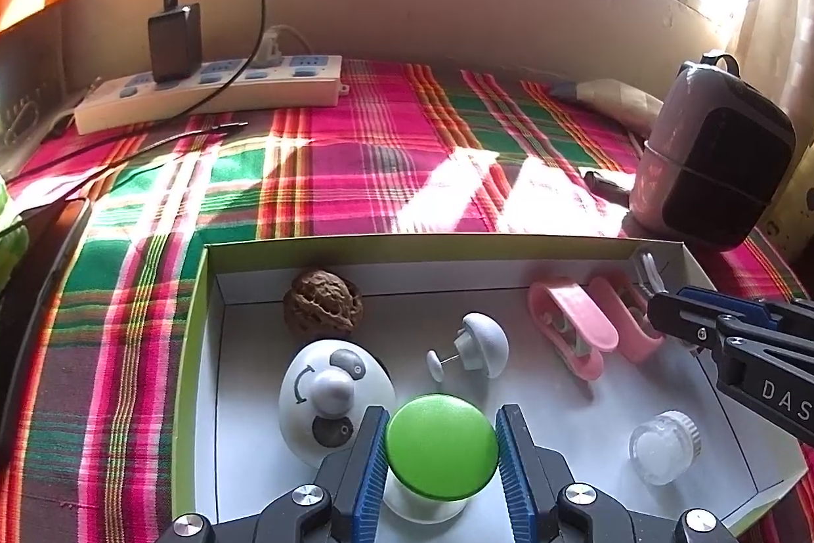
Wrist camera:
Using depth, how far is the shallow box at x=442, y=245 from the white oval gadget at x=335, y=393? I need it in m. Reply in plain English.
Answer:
The segment joining the shallow box at x=442, y=245 and the white oval gadget at x=335, y=393 has a length of 0.075 m.
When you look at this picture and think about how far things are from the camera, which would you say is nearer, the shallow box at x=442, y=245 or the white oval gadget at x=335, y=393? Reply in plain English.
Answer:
Between the shallow box at x=442, y=245 and the white oval gadget at x=335, y=393, the one closer to the camera is the white oval gadget.
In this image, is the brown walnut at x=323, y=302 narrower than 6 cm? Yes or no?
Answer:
Yes
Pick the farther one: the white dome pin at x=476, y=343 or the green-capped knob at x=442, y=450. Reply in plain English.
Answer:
Between the green-capped knob at x=442, y=450 and the white dome pin at x=476, y=343, the one that lies farther from the camera is the white dome pin.
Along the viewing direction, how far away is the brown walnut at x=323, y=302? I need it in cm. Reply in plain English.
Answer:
From the viewpoint of this photo, the brown walnut at x=323, y=302 is 13.8 cm away.
